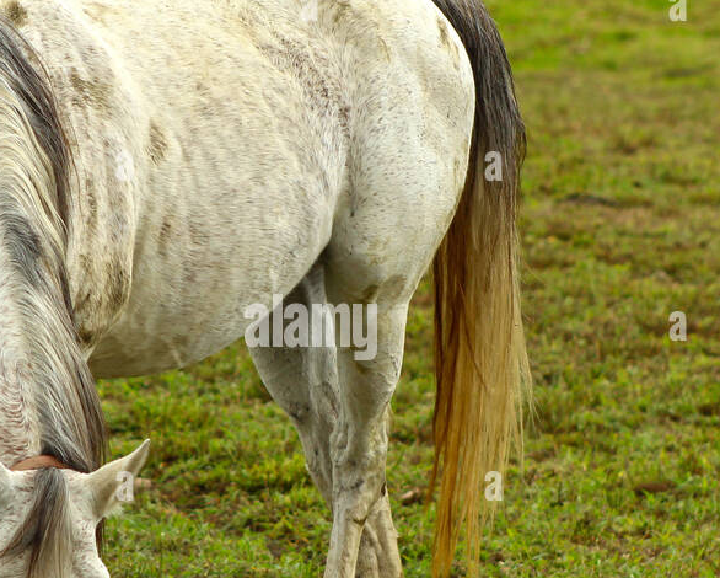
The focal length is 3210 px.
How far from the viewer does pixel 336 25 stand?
8908mm

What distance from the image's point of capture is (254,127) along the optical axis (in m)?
8.18

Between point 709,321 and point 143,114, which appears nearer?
point 143,114

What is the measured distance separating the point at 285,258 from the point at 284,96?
427 mm

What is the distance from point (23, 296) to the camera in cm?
624

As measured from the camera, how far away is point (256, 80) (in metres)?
8.31

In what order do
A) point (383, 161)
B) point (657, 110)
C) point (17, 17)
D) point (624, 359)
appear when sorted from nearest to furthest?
point (17, 17) → point (383, 161) → point (624, 359) → point (657, 110)

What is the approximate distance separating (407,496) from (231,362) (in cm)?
307

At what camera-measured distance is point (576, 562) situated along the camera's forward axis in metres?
11.4

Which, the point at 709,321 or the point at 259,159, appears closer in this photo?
the point at 259,159

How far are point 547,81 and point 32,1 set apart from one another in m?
23.3

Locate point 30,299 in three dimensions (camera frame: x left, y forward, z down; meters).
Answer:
(0.64, 6.25, 0.02)

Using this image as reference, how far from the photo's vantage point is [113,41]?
25.6 ft

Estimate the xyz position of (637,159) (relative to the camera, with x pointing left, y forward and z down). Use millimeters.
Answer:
(-2098, 24418, -981)

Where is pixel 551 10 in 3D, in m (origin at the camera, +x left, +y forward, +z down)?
(-2.14, 36.18, -3.12)

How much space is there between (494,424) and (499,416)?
0.13 feet

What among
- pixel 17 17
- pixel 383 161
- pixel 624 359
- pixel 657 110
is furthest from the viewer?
pixel 657 110

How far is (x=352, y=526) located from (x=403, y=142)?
111 cm

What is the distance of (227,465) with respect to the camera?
13.1 m

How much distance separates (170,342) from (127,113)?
79 cm

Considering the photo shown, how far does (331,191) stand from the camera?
8699 mm

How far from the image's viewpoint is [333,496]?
9.35 m

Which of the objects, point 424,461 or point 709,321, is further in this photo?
point 709,321
